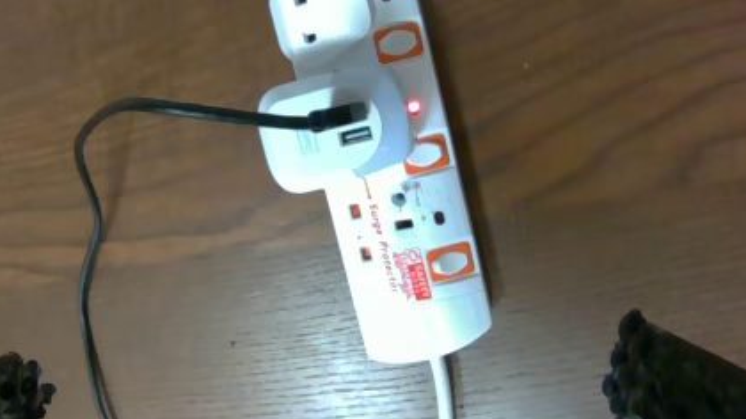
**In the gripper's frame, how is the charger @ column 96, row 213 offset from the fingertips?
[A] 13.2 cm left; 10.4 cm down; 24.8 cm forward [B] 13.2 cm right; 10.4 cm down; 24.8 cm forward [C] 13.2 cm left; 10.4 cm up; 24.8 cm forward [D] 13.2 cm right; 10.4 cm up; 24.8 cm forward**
A

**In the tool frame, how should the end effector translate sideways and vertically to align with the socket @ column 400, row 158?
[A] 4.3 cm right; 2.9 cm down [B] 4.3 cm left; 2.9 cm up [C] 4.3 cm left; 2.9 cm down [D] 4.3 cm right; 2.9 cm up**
A

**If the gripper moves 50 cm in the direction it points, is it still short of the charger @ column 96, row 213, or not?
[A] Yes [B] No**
B

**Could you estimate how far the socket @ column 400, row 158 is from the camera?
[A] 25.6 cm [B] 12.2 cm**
A

